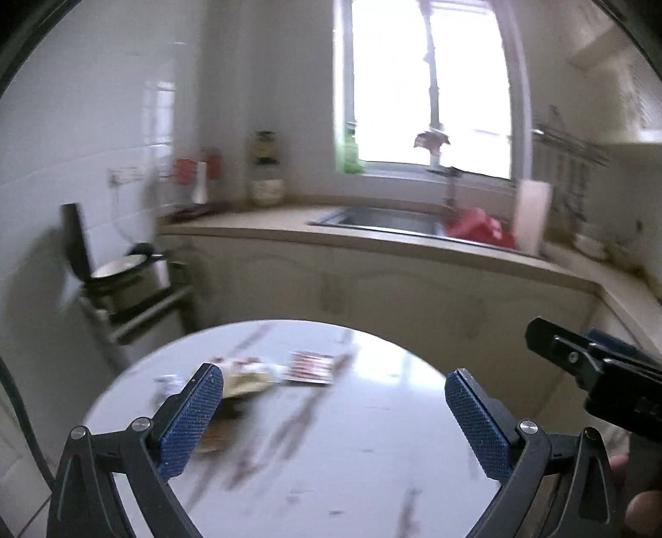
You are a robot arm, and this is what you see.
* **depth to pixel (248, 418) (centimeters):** 29
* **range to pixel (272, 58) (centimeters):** 125
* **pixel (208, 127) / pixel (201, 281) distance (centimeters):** 86
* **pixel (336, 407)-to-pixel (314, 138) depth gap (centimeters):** 105
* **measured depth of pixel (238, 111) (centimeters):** 128
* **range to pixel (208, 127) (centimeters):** 126
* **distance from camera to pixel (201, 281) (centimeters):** 107
